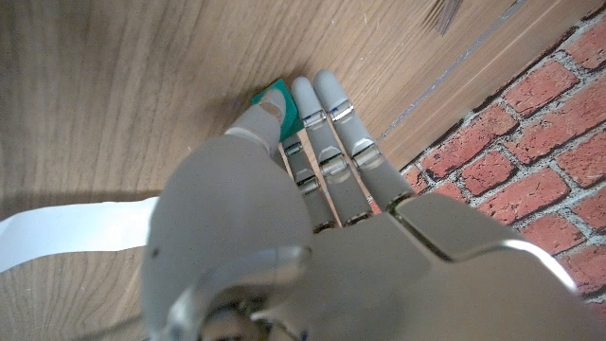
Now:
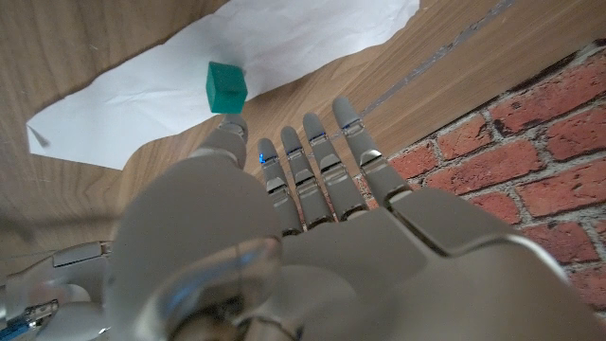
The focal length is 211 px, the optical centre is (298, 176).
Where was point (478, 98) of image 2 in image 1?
[409, 156]
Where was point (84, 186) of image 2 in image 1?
[85, 316]
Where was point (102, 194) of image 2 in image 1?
[100, 316]
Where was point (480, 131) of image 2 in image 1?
[419, 178]
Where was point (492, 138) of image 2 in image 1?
[429, 183]
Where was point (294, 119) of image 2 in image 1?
hidden
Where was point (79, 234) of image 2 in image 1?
out of view
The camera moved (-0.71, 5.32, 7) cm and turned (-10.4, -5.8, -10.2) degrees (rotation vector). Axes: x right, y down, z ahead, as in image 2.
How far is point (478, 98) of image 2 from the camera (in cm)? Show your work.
In image 1: (409, 156)
Lens distortion: small, but non-square pixels can throw off triangulation
Estimated depth ~ 38.4 cm
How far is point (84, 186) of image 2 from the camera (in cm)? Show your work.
In image 1: (85, 316)
Lens distortion: small, but non-square pixels can throw off triangulation
Estimated depth ~ 26.3 cm
